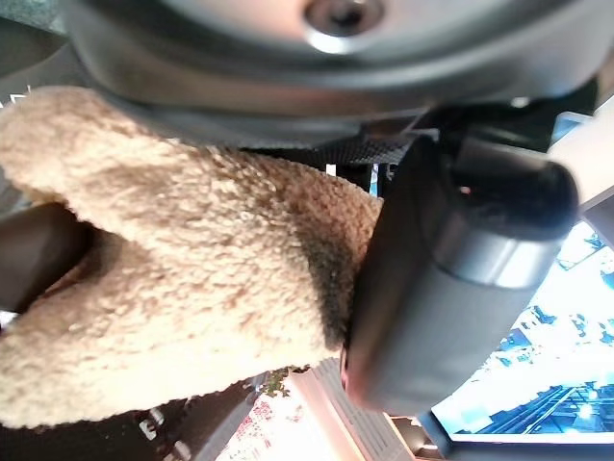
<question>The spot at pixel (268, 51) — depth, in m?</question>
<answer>0.048 m</answer>
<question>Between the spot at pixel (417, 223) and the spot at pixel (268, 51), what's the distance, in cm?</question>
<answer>4.1 cm</answer>
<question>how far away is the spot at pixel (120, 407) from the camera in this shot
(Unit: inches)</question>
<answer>3.0 in</answer>
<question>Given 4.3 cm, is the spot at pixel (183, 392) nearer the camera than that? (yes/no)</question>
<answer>No</answer>
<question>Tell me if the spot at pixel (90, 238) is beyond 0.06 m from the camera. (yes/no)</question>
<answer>Yes</answer>
